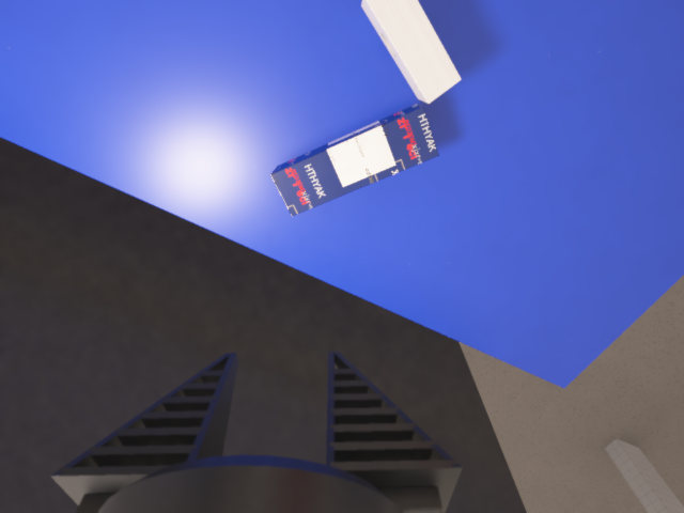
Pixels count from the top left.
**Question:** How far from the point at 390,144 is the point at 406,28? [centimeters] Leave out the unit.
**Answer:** 12

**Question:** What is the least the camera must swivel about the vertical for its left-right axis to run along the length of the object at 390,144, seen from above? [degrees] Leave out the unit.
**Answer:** 23

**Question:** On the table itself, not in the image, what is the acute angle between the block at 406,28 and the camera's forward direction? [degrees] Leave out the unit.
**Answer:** 39

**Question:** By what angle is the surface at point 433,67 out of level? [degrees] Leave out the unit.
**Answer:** 0

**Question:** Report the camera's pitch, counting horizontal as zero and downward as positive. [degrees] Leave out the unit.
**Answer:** 64

